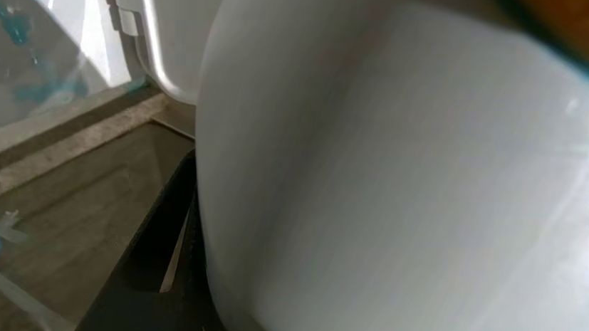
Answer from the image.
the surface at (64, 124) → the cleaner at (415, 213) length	89.3cm
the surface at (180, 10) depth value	30.7cm
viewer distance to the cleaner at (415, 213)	5.7cm
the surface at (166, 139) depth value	90.6cm
